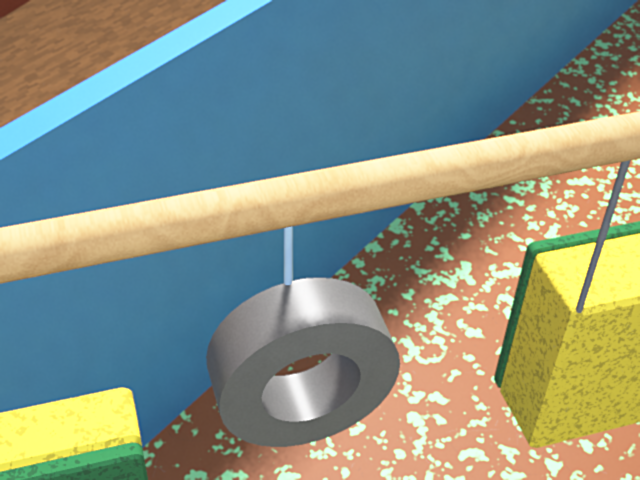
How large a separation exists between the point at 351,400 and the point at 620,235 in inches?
5.51

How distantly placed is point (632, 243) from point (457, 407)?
37.4 centimetres

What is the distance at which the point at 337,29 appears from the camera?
2.109 ft

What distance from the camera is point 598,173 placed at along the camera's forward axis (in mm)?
930

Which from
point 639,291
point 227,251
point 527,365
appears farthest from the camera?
point 227,251

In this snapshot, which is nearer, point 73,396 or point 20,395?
point 20,395

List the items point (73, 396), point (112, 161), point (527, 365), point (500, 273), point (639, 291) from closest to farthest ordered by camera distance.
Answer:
point (639, 291), point (527, 365), point (112, 161), point (73, 396), point (500, 273)

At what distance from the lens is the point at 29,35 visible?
2845mm

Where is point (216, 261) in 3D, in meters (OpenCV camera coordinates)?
(-0.072, 0.015, 0.652)

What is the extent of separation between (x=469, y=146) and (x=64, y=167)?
28.0 centimetres

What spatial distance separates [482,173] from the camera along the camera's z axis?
0.269 m

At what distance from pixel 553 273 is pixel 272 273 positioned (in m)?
0.392

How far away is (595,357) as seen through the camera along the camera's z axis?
363mm

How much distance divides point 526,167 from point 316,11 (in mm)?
368

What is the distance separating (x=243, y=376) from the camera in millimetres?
277

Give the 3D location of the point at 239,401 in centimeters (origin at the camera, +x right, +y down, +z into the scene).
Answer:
(-2.4, 4.9, 28.5)

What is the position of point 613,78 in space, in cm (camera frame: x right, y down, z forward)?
(32.9, -18.1, 105.4)

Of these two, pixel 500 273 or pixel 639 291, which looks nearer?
pixel 639 291

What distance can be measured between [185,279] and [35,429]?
1.155ft

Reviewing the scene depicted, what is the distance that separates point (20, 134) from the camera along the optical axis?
46.6cm

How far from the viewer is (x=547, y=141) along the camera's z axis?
27.4cm

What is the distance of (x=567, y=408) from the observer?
1.256 ft
